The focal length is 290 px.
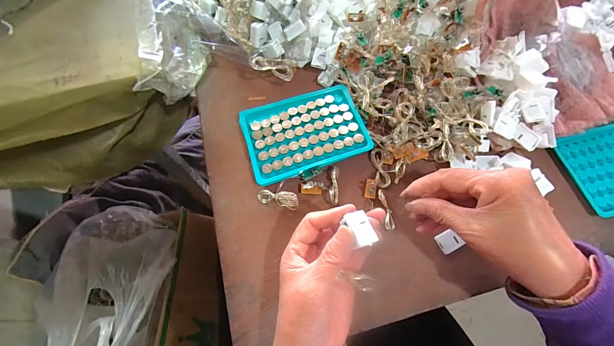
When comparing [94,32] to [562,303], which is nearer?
[562,303]

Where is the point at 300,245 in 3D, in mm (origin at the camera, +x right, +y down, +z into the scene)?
(-5, 61, 242)

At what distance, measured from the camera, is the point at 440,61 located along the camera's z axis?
0.321 meters

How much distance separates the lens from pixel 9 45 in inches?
14.37

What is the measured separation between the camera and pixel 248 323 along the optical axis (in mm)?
261

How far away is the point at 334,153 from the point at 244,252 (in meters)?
0.139

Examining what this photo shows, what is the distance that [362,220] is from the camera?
0.735 feet

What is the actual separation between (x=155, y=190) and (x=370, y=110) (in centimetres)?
63.5

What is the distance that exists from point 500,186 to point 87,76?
0.433m

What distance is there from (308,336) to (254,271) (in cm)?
9.1

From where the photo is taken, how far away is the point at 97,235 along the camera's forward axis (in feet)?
1.941

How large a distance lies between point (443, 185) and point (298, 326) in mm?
155

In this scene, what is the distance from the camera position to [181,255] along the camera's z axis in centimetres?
51.6

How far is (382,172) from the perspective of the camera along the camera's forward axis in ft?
1.034

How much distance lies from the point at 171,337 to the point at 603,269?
0.545 metres

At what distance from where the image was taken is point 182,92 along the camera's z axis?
36.6 cm

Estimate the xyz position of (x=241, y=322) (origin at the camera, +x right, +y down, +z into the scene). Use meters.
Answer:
(-0.060, 0.137, 0.262)

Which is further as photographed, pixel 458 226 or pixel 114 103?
pixel 114 103

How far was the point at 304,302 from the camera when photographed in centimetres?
20.7

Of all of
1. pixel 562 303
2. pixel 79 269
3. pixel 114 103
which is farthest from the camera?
pixel 79 269

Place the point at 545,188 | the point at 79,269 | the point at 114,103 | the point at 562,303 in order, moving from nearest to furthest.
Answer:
the point at 562,303 → the point at 545,188 → the point at 114,103 → the point at 79,269

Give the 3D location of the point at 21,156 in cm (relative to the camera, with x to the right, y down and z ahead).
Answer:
(-44.8, -2.5, 44.8)

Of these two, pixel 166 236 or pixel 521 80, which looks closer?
pixel 521 80
